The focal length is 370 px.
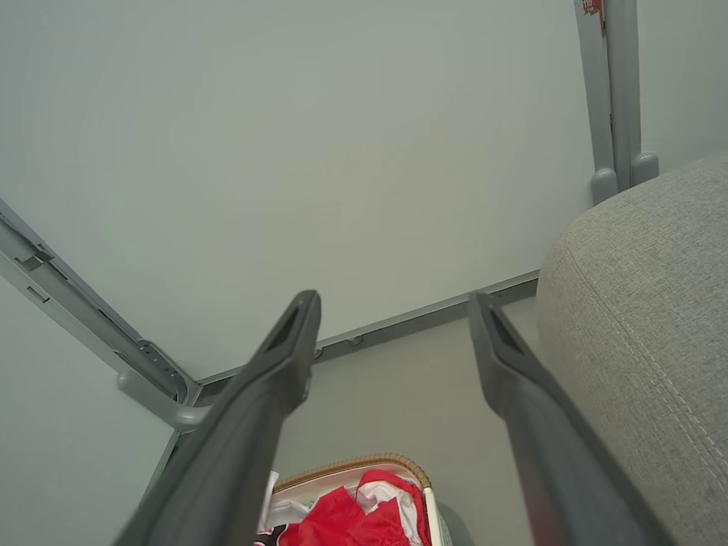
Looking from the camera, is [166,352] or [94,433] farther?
[166,352]

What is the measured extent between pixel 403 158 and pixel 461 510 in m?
0.523

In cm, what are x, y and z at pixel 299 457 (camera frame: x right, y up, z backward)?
(-11.9, -34.6, -69.6)

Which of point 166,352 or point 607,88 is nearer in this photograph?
point 607,88

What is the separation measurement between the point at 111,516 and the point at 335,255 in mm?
574

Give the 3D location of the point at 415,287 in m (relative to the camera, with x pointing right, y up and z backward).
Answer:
(0.103, -0.028, -0.723)

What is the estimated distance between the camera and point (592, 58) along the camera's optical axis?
49.3cm

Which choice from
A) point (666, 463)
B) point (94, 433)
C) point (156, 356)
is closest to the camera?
point (666, 463)

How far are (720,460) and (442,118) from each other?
50.1 cm

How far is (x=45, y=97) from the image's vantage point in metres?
0.543

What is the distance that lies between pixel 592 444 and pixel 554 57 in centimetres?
59.0

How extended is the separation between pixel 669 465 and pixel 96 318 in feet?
2.969

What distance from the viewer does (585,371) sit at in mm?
284

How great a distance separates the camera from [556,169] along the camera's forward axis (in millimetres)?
581

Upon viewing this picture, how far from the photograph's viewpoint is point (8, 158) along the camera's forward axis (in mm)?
596

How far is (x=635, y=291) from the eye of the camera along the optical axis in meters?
0.261

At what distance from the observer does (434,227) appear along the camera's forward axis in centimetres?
64.8

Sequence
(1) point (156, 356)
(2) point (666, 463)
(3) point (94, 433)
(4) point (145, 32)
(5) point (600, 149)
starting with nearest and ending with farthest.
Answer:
1. (2) point (666, 463)
2. (4) point (145, 32)
3. (5) point (600, 149)
4. (3) point (94, 433)
5. (1) point (156, 356)

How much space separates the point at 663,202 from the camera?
29.9 centimetres

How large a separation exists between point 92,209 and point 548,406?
2.563 ft

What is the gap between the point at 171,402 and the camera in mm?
767

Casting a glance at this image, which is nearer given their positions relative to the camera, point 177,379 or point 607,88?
point 607,88

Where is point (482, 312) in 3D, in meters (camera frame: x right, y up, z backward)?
(0.032, -0.011, -0.097)
